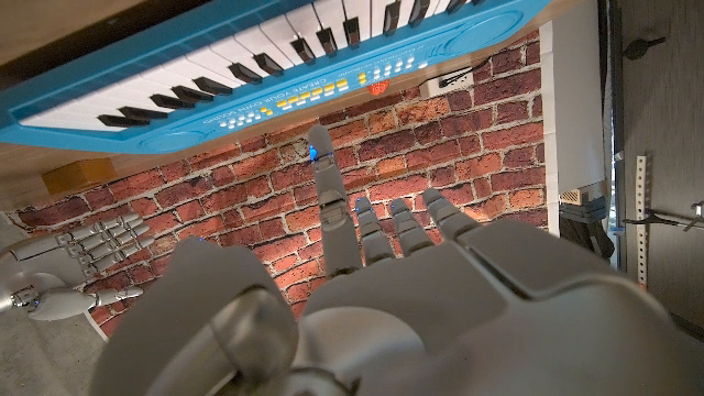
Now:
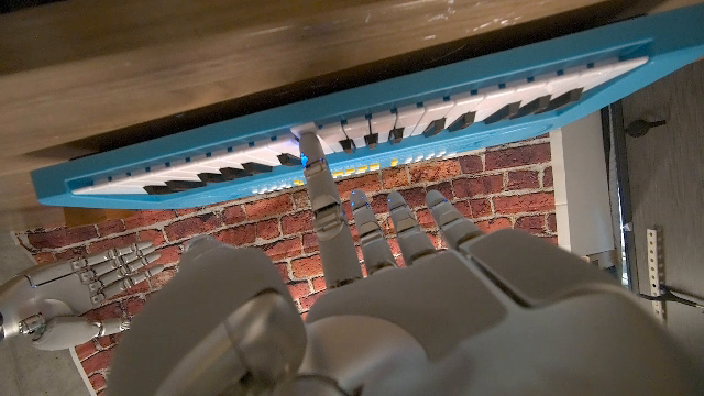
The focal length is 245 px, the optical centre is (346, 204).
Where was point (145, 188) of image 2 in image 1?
[100, 118]
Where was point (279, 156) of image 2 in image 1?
[231, 67]
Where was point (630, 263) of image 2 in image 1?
[619, 192]
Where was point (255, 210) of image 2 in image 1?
[243, 169]
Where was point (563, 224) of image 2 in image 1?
[551, 154]
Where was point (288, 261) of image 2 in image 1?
[282, 216]
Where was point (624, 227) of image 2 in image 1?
[615, 156]
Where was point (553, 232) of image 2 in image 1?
[541, 163]
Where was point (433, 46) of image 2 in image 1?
out of view
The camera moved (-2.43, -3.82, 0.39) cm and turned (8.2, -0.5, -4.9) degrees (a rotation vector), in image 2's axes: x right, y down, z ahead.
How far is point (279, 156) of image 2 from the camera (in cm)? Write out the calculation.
Same point in image 1: (231, 67)
Lens distortion: small, but non-square pixels can throw off triangulation
Estimated depth ≈ 18.6 cm
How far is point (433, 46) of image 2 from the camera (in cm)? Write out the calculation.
Same point in image 1: out of view, so can't triangulate
Estimated depth ≈ 13.6 cm
